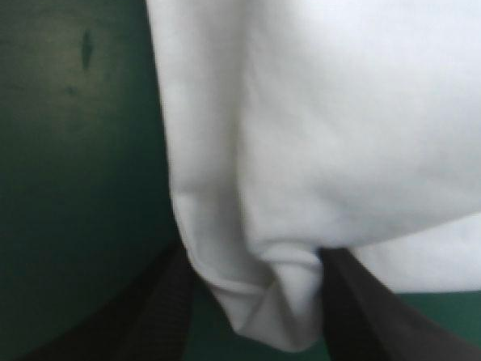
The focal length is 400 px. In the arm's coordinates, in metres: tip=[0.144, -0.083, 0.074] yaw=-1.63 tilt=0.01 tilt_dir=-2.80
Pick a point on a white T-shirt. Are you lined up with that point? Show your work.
White T-shirt: at (339, 112)
Going straight down, the gripper lands at: (260, 270)
Offset right in the image ≈ 0.020 m
Offset up in the image ≈ 0.050 m
Image right, in the arm's axes = (cos(yaw), sin(yaw)) = (cos(-1.63), sin(-1.63)) = (-0.059, -0.998)
Image up, in the arm's axes = (-sin(yaw), cos(yaw)) = (0.998, -0.059)
Move = offset right * image right + offset up * image up = 0.020 * (-0.059, -0.998) + 0.050 * (0.998, -0.059) = (0.049, -0.023) m
Target = tip + move = (0.144, -0.083) + (0.049, -0.023) = (0.193, -0.106) m
Distance to move = sqrt(0.049^2 + (-0.023)^2) = 0.054 m
Lined up (within 0.02 m)? 0.054 >= 0.02, so no
